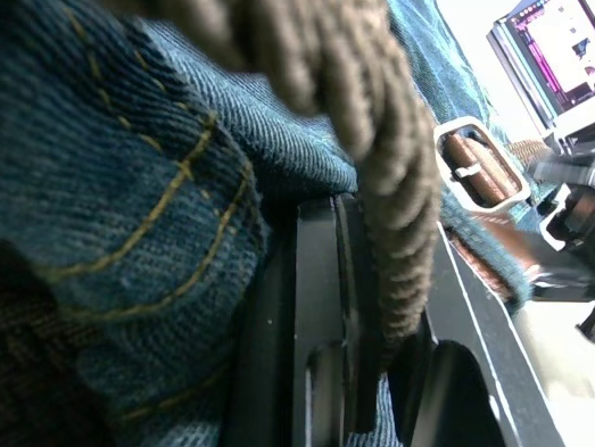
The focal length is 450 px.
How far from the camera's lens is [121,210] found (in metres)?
0.058

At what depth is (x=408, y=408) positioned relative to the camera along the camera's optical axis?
0.063 meters

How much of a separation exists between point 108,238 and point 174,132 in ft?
0.056

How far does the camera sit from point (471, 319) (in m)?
0.060

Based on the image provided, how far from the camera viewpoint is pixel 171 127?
0.063 metres

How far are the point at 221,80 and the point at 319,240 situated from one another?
0.101 feet

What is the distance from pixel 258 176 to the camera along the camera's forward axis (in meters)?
0.077

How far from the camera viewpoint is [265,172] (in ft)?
0.253

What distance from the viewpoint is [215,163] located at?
0.221 ft

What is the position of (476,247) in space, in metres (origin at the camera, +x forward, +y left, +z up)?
(0.111, -0.045, -0.006)

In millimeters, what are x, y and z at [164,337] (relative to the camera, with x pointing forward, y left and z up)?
(62, 18, -15)

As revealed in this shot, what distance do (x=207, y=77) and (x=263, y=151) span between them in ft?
0.048

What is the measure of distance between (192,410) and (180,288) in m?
0.017

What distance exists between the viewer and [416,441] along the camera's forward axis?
64 millimetres

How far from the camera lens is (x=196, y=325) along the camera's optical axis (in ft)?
0.210

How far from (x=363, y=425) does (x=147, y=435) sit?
0.098ft

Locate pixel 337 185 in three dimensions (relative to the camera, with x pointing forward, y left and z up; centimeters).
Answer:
(8.9, -0.8, 0.8)

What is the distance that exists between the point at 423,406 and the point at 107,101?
5.9 cm
